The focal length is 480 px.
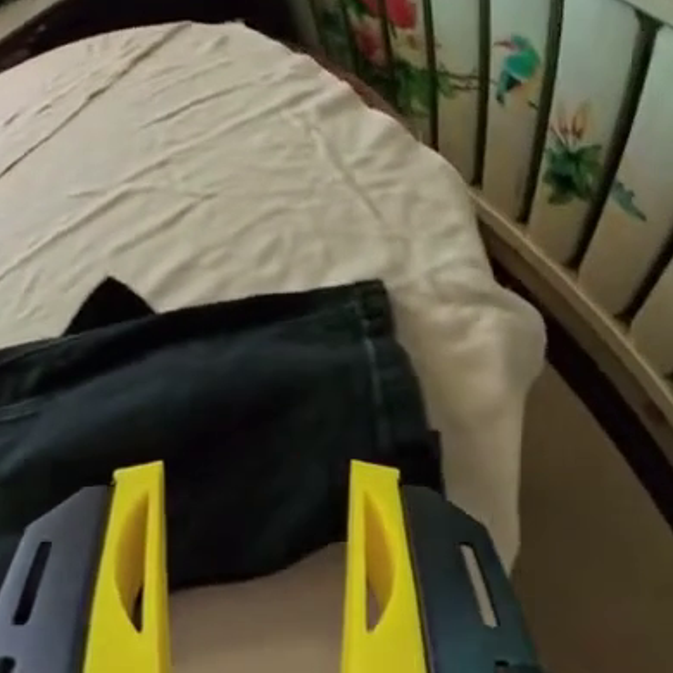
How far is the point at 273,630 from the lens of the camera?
8.50 inches

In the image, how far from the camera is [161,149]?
0.448 metres

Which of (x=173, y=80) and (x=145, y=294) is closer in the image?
(x=145, y=294)

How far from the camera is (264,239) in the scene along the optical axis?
1.175ft

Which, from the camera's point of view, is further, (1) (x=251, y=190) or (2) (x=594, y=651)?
(2) (x=594, y=651)

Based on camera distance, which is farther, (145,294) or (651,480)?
(651,480)

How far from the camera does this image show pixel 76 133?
50.6 centimetres

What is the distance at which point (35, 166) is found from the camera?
0.491m

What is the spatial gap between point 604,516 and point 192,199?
103.7 centimetres

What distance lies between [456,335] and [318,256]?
0.111 metres

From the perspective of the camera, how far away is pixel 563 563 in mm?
912

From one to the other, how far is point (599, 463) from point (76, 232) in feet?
3.623

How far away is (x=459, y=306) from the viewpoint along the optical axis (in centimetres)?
30.6

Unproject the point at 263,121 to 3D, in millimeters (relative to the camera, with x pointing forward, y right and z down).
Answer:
(440, -61, -205)

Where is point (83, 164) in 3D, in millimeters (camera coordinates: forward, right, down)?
(464, -258, -199)

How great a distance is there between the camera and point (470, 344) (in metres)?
0.292

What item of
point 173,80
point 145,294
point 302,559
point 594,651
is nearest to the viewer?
point 302,559

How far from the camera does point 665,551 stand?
89.1 centimetres

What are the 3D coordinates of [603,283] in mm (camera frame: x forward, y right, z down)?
(800, 466, -112)

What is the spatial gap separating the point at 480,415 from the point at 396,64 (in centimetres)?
93.2

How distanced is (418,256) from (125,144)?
0.339 m

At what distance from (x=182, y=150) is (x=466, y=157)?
2.285 feet

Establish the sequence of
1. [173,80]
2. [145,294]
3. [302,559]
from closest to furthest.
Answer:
[302,559] < [145,294] < [173,80]
